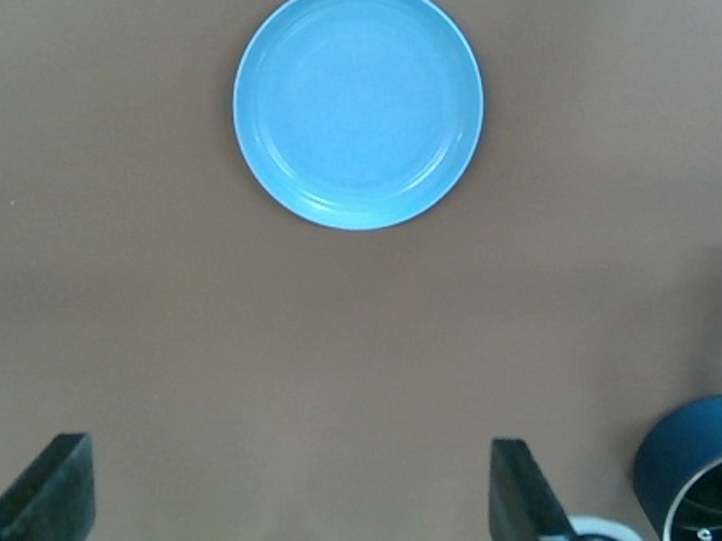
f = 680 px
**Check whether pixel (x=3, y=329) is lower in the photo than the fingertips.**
No.

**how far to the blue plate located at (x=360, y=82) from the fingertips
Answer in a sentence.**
I'd put it at 41.8 cm.

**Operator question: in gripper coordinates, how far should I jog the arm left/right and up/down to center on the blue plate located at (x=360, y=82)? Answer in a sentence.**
You'd move 2.9 cm to the right and 11.6 cm up.

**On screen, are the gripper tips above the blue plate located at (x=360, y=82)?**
No.

